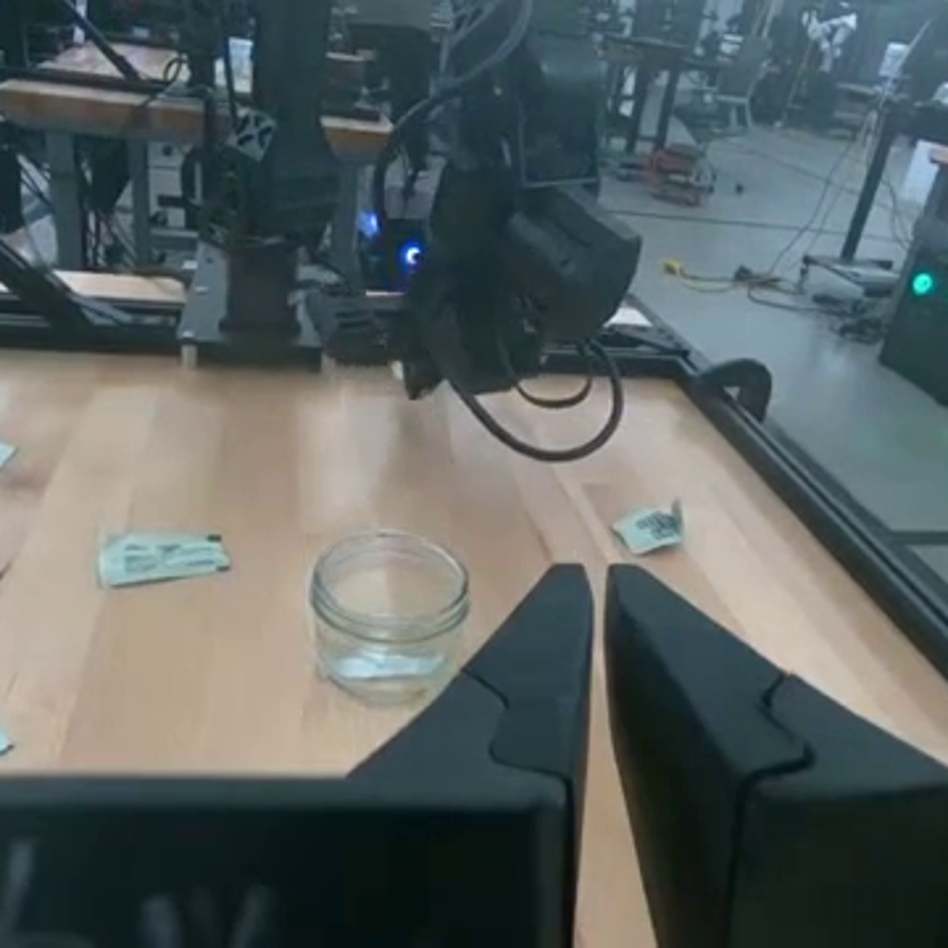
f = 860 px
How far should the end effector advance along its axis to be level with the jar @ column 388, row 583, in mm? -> Looks like 261 mm.
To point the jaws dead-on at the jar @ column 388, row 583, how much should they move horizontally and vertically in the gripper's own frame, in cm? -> Shift 6.9 cm to the left and 13.4 cm down.
